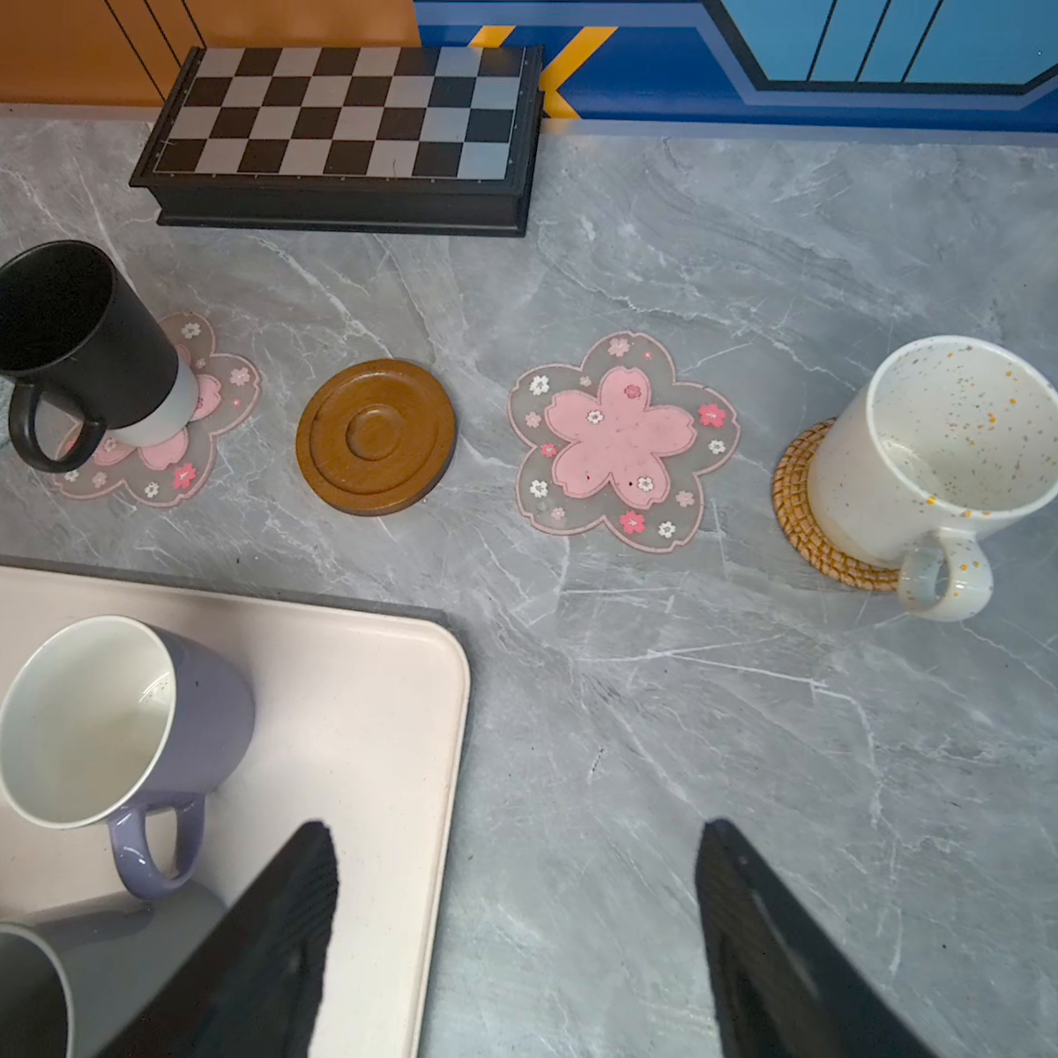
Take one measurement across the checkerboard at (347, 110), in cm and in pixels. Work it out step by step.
True span ≈ 28.5 cm
Edge pixels: (180, 107), (515, 114)
Span in pixels = √((515 − 180)² + (114 − 107)²) = 335 px
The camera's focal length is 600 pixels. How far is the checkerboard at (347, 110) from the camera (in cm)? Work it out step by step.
Depth = focal length × true span / span in pixels = 600 × 28.5 / 335 = 51.0 cm
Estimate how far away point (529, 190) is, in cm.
47.9
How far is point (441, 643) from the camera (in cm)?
35.2
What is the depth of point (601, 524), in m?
0.38
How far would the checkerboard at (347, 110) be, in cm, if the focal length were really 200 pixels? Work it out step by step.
Depth = focal length × true span / span in pixels = 200 × 28.5 / 335 = 17.0 cm
